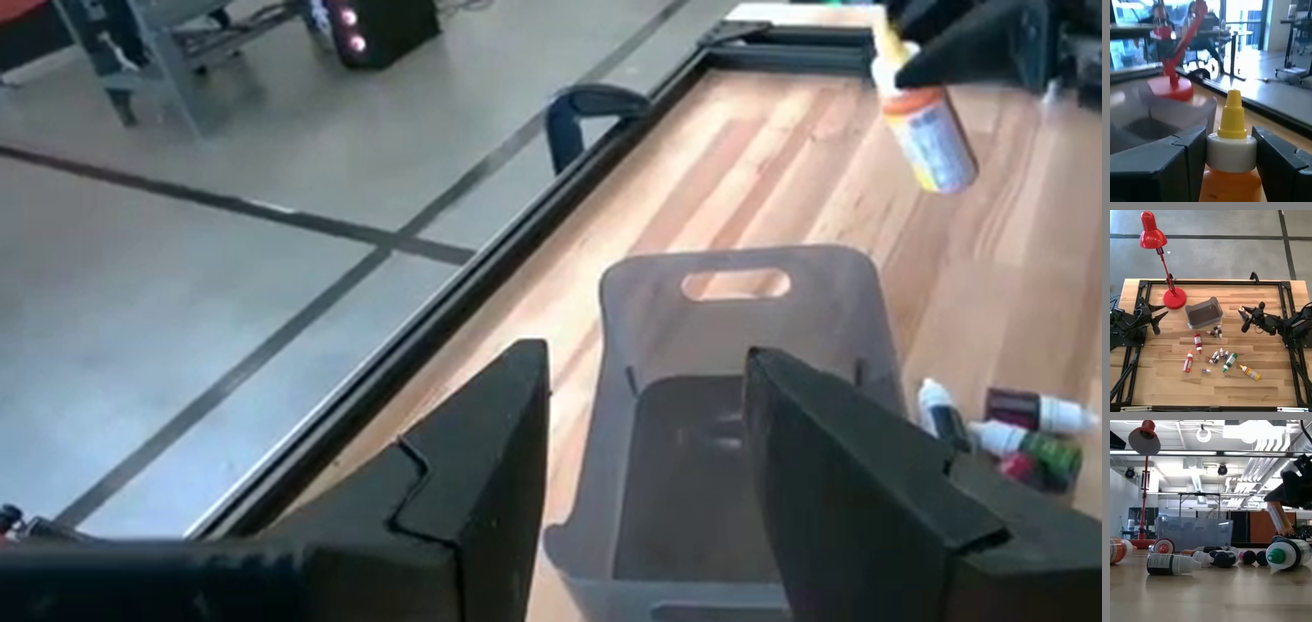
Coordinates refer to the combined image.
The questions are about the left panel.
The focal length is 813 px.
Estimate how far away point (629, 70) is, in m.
3.04
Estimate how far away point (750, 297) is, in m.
0.43
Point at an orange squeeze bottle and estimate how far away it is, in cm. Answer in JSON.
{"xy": [930, 136], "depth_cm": 43.5}
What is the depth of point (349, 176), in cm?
274.5
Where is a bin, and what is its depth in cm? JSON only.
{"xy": [688, 471], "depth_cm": 41.2}
